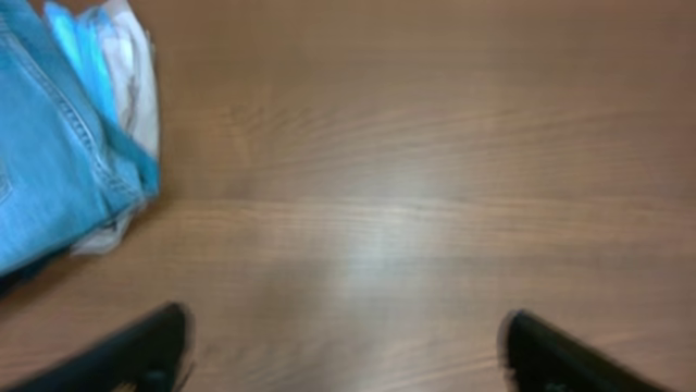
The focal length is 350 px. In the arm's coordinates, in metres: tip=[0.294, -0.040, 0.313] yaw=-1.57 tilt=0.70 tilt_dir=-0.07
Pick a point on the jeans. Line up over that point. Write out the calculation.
Jeans: pixel (78, 173)
Spot straight below the gripper: (330, 292)
Gap right in the picture: about -0.218 m
Gap up in the picture: about 0.097 m
Picture right, in the arm's axes = (cos(yaw), sin(yaw)) = (cos(-1.57), sin(-1.57)) = (0.001, -1.000)
Picture up, in the arm's axes = (-sin(yaw), cos(yaw)) = (1.000, 0.001)
Move = gap right * picture right + gap up * picture up = -0.218 * (0.001, -1.000) + 0.097 * (1.000, 0.001) = (0.097, 0.218) m
Goal = tip + move = (0.294, -0.040) + (0.097, 0.218) = (0.391, 0.178) m
Length of the move = sqrt(0.097^2 + 0.218^2) = 0.239 m
Lined up already (within 0.02 m)? 0.239 >= 0.02, so no
